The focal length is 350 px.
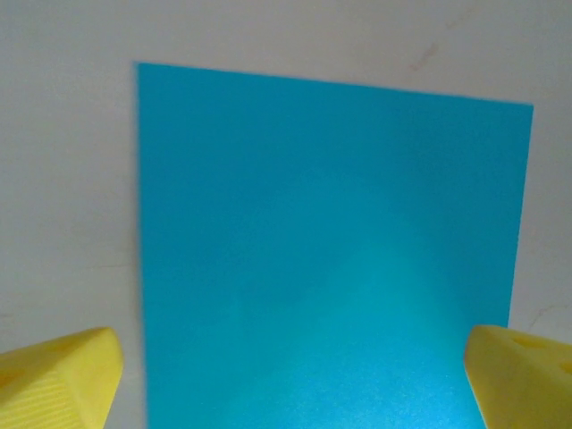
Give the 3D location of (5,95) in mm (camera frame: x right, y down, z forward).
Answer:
(-94, -40, 117)

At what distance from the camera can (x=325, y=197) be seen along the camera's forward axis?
0.157m

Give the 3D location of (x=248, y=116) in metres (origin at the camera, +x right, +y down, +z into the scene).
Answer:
(-0.015, -0.039, 0.141)

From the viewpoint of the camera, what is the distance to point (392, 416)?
0.611 ft

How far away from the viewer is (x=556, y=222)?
0.202 m

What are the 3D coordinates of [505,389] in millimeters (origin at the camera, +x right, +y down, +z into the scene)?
(49, 39, 77)

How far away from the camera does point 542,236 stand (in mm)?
201

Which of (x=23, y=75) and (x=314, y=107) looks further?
(x=314, y=107)

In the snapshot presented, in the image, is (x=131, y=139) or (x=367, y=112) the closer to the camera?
(x=131, y=139)

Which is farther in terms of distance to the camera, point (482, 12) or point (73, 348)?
point (482, 12)

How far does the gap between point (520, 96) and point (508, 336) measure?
0.152 m

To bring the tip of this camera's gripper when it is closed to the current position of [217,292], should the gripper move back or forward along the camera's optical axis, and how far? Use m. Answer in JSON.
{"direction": "forward", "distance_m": 0.055}

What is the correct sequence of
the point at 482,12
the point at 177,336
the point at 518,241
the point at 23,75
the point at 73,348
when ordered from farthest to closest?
the point at 518,241
the point at 482,12
the point at 177,336
the point at 23,75
the point at 73,348

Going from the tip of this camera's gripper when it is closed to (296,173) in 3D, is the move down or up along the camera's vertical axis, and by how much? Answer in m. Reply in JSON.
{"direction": "up", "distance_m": 0.052}

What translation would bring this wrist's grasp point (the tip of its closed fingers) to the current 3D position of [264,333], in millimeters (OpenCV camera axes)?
(-11, 19, 64)

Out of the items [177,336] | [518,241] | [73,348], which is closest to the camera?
[73,348]

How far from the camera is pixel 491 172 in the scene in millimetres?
182

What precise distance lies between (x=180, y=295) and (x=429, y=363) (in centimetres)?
13.7

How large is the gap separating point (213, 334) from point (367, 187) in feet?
0.311

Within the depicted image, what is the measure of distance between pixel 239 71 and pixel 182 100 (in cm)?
2.5

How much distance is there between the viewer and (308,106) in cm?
14.8

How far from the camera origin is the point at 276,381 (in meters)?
0.163

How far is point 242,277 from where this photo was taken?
151 millimetres

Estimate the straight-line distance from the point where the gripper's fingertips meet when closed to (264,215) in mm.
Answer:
66

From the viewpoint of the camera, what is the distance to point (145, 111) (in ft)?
0.427

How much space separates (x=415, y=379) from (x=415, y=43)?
6.66 inches
